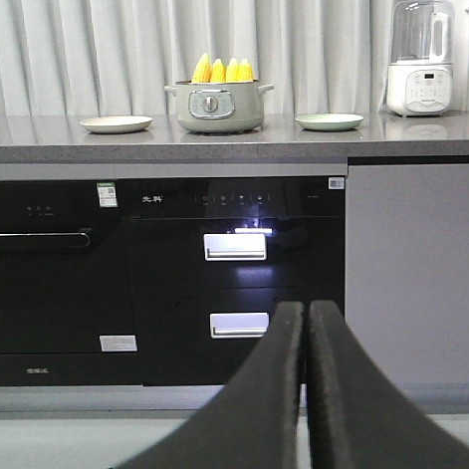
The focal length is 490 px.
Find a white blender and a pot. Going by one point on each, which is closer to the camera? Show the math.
White blender: pixel (419, 75), depth ~ 153.4 cm
Pot: pixel (211, 108), depth ~ 132.5 cm
Depths: 132.5 < 153.4
Closer to the camera: pot
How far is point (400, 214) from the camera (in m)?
1.249
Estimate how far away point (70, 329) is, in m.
1.391
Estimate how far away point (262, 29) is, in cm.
169.6
